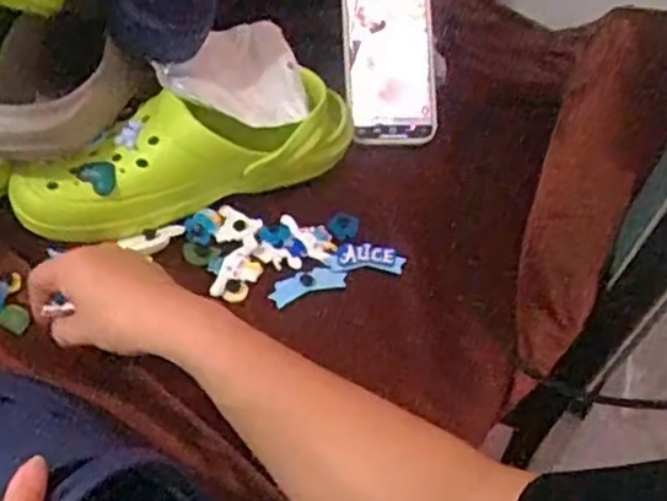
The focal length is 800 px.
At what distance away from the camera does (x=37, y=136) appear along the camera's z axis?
1.861 ft

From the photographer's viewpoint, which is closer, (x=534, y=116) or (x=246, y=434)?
(x=246, y=434)

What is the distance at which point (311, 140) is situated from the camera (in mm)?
676

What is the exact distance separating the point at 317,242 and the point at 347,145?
114 mm

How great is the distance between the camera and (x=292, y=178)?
68.2 centimetres

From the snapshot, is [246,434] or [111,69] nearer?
[246,434]

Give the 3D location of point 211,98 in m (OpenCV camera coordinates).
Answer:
(-0.099, -0.123, 0.650)

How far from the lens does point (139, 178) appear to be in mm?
615

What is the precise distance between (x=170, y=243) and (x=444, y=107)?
299mm

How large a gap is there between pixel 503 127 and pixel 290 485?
474mm

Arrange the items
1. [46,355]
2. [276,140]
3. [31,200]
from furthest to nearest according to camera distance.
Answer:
[276,140], [31,200], [46,355]

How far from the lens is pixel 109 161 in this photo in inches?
24.38

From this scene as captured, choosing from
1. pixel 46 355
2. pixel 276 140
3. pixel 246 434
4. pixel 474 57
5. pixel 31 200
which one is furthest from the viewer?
pixel 474 57

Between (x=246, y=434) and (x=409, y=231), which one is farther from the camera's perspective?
(x=409, y=231)

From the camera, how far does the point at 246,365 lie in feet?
1.604

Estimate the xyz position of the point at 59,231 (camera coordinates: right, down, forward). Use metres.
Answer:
(-0.216, -0.015, 0.619)

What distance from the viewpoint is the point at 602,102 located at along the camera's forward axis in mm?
759

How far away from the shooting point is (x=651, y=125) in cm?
79.3

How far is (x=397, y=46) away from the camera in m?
0.749

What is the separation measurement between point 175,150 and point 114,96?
0.072 meters

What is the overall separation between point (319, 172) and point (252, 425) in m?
0.281

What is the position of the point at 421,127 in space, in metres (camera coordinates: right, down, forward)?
(0.081, -0.113, 0.748)

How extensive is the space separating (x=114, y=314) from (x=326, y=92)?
0.953 feet
